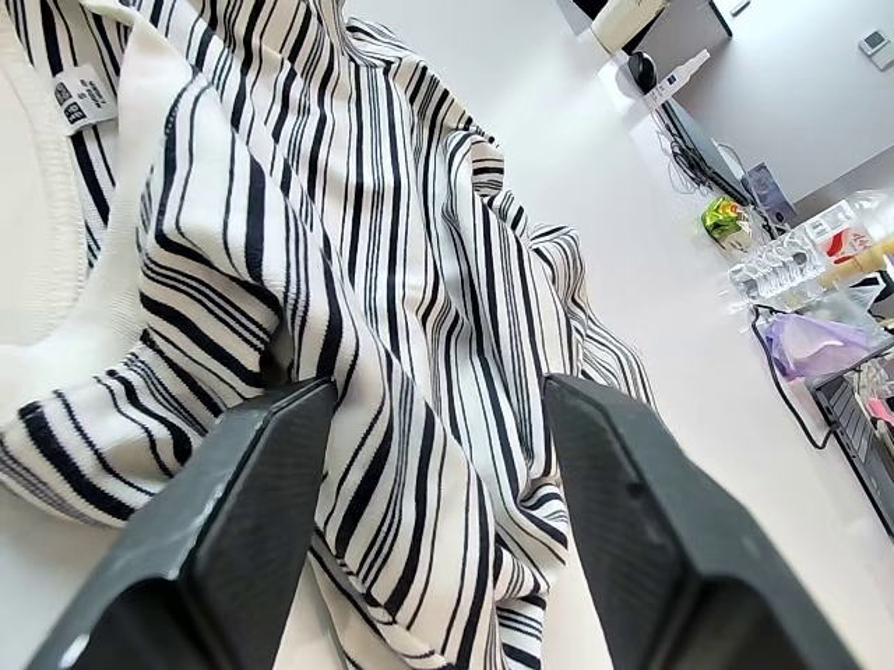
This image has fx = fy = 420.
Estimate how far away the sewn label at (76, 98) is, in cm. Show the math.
Actual size ≈ 1.5 cm
Edges: (59, 105), (106, 88)
Size in pixels = √((106 − 59)² + (105 − 88)²) = 50 px
Depth = focal length × actual size ÷ size in pixels = 420 × 1.5 ÷ 50 = 12.6 cm
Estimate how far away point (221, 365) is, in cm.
9.9
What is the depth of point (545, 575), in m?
0.140
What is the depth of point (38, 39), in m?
0.129
